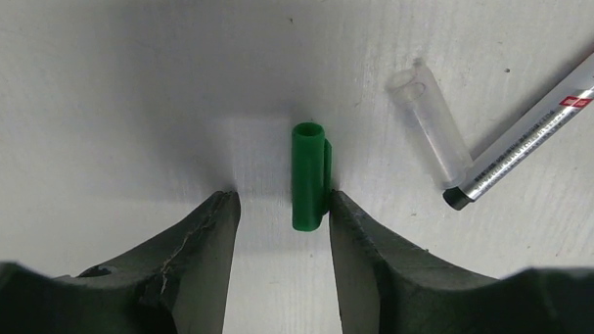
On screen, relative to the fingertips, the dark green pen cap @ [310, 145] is higher.
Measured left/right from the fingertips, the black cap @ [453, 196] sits 6.3 centimeters to the right.
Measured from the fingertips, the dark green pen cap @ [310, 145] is 3.1 centimeters away.
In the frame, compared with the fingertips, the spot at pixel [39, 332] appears lower.
